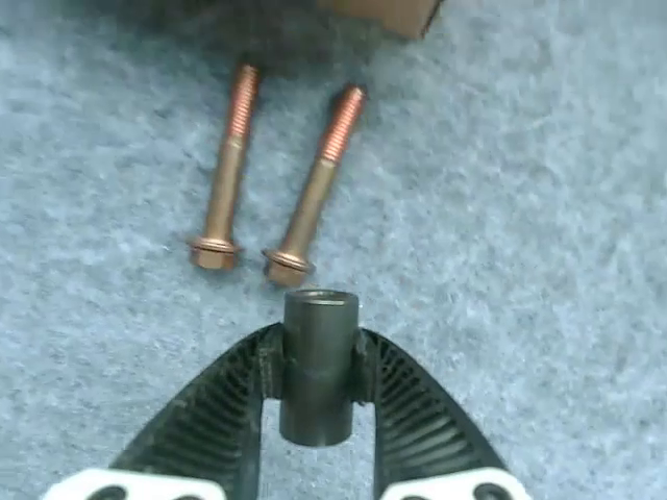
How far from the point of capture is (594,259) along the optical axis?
0.180m

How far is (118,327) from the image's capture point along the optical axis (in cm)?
18.5

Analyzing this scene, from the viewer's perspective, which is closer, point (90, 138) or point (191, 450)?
point (191, 450)

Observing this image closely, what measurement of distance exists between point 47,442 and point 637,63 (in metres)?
0.272

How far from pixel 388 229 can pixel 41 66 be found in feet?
0.471

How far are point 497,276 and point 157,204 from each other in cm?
13.3

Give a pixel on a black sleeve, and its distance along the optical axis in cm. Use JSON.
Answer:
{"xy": [321, 311], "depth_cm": 11.3}

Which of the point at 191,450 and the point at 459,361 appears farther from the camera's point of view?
the point at 459,361

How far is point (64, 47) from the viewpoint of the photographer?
0.572ft

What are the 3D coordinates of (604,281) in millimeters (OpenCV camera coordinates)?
(99, 12, 181)

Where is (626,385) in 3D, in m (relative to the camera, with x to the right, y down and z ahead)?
(0.111, 0.053, 0.185)

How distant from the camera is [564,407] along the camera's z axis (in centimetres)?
18.7

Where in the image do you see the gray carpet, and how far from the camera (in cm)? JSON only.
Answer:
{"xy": [543, 209], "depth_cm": 17.8}

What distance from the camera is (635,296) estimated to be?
18.2cm

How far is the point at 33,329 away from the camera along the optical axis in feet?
0.606

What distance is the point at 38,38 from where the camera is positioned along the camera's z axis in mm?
174

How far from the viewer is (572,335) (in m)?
0.183

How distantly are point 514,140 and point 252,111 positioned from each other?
0.098 metres
